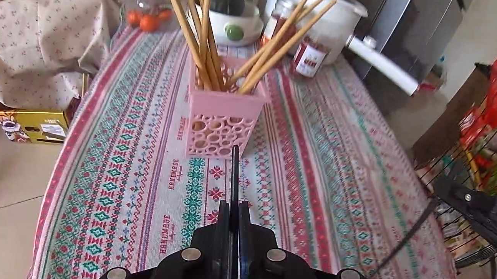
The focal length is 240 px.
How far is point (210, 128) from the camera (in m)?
0.253
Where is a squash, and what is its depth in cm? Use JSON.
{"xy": [227, 2], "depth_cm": 42.2}
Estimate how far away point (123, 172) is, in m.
0.251
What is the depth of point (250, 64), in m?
0.264
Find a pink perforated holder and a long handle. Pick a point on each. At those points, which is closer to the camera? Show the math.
Pink perforated holder: at (221, 119), depth: about 24.4 cm
Long handle: at (405, 81), depth: about 45.0 cm
Compare the depths: 24.4 < 45.0
Answer: pink perforated holder
